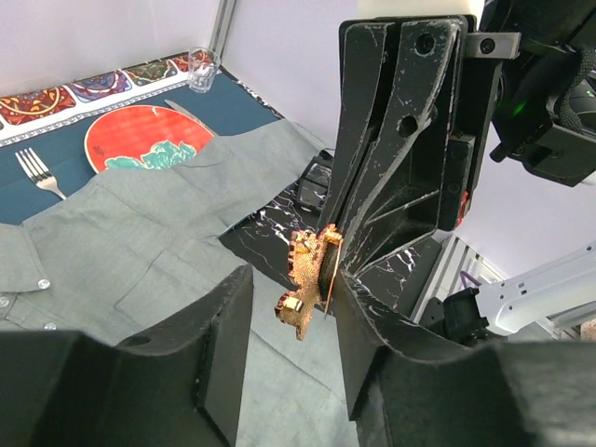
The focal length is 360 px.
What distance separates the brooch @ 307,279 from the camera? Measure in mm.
It's about 145 millimeters away.
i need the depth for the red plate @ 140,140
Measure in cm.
It's about 61.5 centimeters away.
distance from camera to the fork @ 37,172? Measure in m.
It's about 0.520 meters away.
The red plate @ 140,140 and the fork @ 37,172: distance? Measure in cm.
Estimated: 15.9 centimeters.
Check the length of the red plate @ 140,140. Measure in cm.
About 21.3 centimeters.
